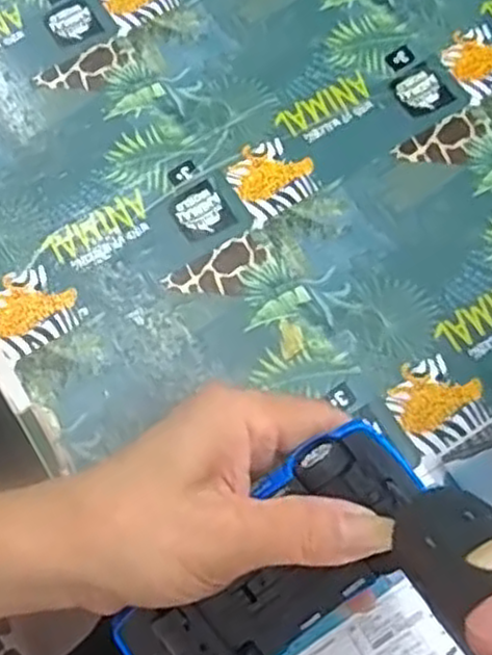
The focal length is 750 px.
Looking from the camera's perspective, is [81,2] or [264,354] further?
[81,2]

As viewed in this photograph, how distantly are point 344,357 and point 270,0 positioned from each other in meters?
0.218

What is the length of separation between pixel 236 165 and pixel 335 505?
193 millimetres

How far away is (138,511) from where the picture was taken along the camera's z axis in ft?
0.869

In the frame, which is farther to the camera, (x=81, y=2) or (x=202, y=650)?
(x=81, y=2)

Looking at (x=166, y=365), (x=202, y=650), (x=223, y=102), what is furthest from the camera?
(x=223, y=102)

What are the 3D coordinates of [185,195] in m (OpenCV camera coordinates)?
(-0.033, -0.071, 0.395)

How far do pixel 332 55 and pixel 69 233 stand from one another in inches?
7.24

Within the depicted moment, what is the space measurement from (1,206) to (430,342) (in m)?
0.230

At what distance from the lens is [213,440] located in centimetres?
28.4

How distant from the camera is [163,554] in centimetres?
26.3

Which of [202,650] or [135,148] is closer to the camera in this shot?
[202,650]

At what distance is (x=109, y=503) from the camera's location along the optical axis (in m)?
0.268

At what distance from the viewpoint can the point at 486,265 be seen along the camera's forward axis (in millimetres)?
403

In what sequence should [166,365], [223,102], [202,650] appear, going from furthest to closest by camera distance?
[223,102], [166,365], [202,650]

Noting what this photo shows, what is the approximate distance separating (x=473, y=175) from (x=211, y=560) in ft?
0.855

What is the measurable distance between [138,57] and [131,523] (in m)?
0.269

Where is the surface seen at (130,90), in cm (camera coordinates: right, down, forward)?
(-6.6, -13.4, 40.8)

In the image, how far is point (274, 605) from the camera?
0.299 meters

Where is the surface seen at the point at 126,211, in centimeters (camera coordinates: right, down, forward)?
(-6.4, -6.2, 38.7)

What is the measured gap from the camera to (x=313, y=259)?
1.289ft

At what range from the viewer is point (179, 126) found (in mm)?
406

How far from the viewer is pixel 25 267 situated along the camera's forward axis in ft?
1.223
